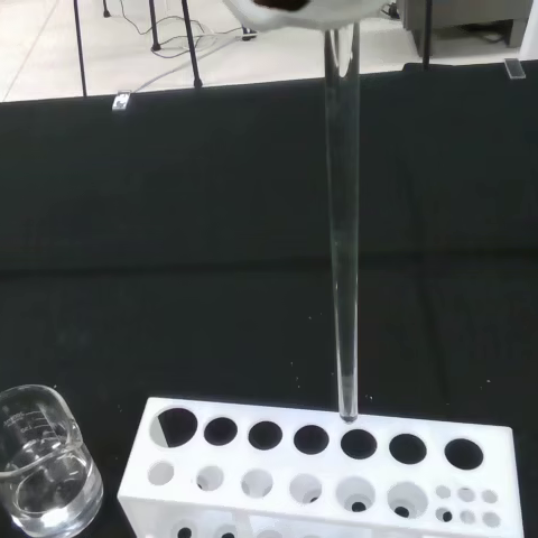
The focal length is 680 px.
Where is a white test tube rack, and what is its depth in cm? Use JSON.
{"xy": [325, 466], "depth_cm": 41.1}
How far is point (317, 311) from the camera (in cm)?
61.8
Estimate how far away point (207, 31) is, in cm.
287.8
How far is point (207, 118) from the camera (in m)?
0.869
